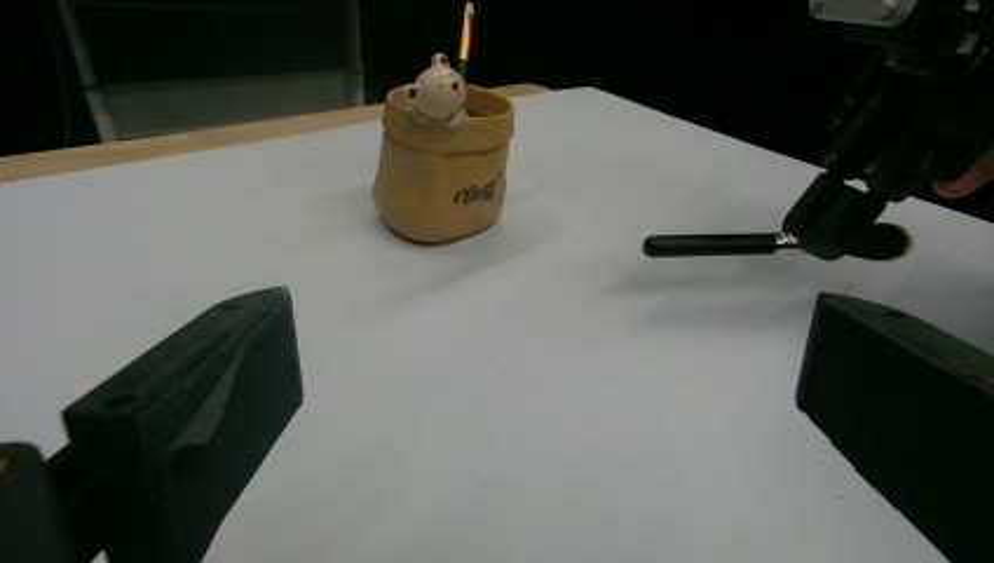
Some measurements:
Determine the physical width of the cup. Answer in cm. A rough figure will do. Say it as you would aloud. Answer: seven centimetres
